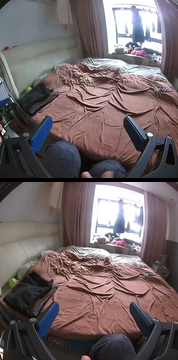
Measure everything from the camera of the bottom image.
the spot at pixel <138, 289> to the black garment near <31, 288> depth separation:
9 inches
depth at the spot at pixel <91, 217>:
63 inches
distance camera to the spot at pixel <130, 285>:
28 inches
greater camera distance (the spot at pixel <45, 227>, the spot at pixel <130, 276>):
The spot at pixel <45, 227>
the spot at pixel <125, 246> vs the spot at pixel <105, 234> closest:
The spot at pixel <125, 246>
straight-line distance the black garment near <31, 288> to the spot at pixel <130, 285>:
31 inches
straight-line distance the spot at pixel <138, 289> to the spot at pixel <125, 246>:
55 inches
